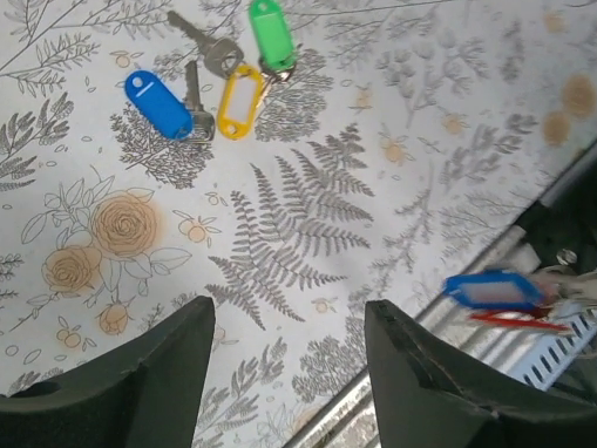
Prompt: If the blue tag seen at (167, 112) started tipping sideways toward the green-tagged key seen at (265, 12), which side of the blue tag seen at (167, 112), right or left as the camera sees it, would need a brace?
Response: right

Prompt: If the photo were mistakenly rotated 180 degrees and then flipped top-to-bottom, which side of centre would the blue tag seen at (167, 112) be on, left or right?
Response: right

